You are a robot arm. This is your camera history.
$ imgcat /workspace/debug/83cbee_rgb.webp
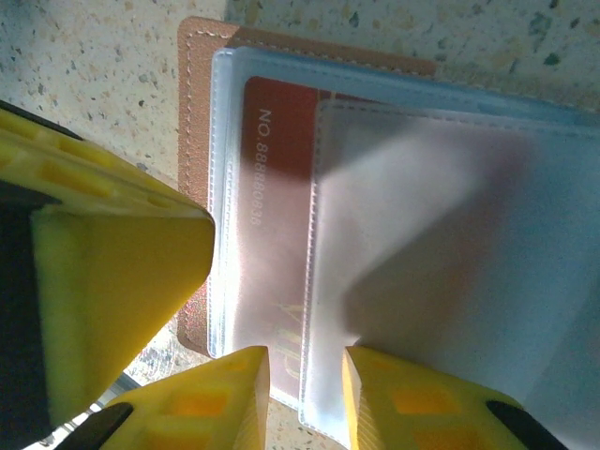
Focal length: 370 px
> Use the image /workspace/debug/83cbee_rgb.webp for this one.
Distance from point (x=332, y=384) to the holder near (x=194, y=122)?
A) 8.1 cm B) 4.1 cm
A
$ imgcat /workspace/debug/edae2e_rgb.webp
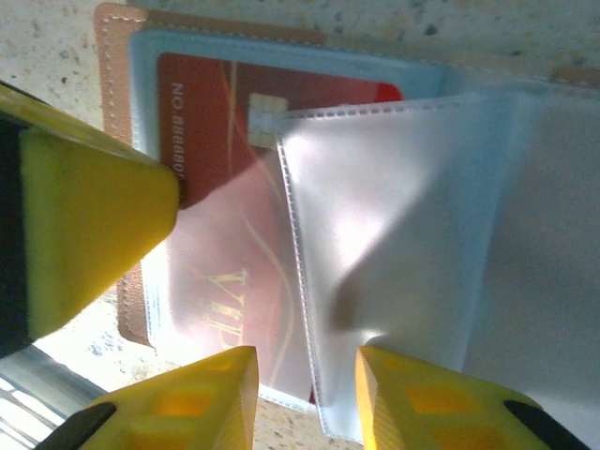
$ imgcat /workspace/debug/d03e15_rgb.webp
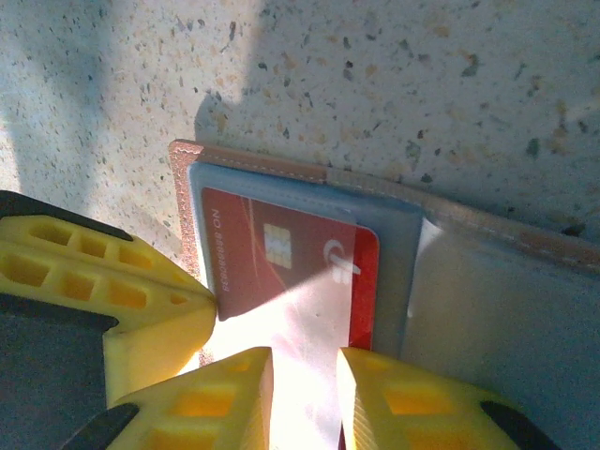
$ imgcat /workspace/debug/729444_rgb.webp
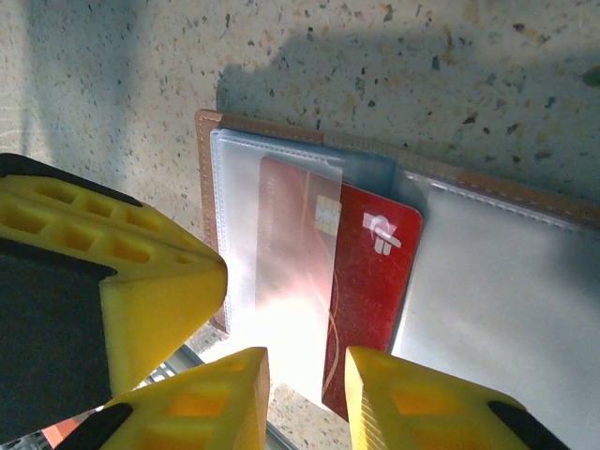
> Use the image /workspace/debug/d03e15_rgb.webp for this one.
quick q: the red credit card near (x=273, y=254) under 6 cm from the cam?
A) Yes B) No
B
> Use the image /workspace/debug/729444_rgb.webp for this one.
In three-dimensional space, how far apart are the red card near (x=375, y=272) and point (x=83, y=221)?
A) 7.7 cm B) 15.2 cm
A
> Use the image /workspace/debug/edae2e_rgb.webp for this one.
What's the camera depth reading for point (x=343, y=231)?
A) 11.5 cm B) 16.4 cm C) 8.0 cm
C
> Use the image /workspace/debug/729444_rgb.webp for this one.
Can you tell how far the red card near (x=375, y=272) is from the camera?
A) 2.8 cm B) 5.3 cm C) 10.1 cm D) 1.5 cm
C
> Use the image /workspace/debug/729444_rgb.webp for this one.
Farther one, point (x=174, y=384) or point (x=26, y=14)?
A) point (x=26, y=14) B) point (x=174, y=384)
A
